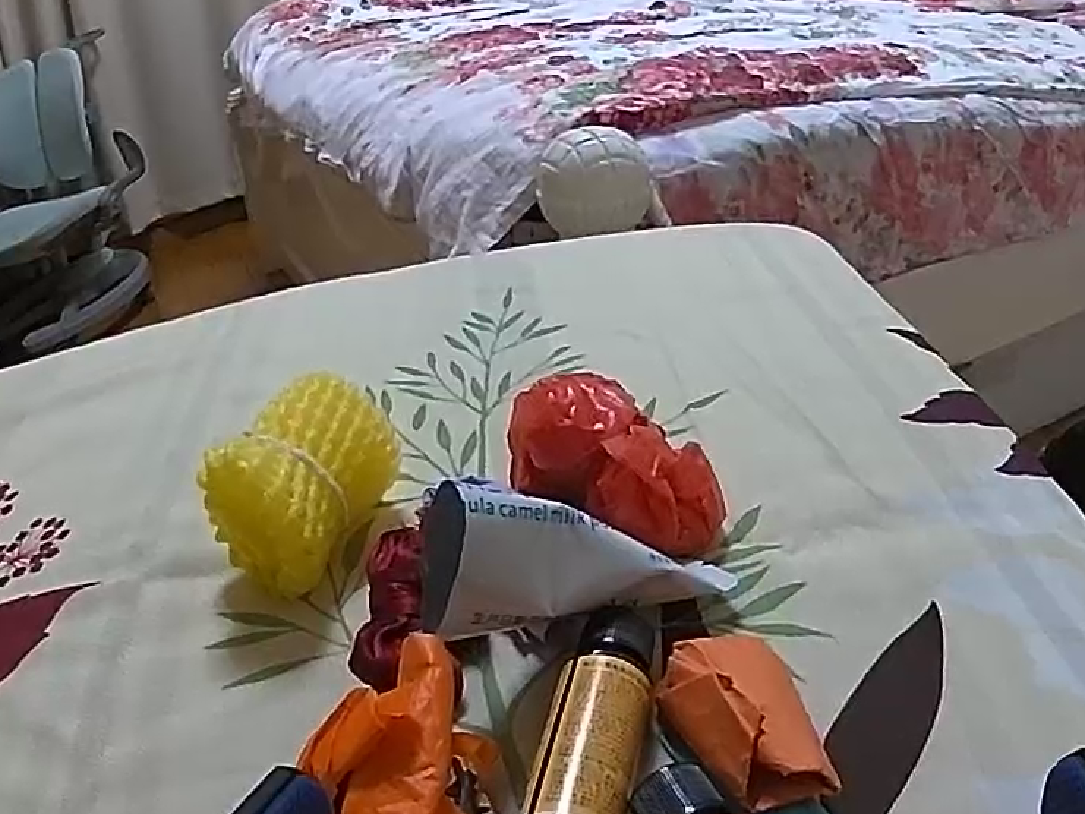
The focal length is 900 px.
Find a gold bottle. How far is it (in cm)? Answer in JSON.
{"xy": [584, 751], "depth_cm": 19.7}
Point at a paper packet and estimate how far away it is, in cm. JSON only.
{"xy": [551, 562], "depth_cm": 22.1}
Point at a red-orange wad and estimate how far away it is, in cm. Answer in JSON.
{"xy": [612, 463], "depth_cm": 26.4}
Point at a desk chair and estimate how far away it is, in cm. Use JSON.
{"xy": [49, 226], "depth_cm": 177.7}
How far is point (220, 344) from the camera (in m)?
0.424
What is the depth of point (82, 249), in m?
1.986
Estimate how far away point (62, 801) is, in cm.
20.3
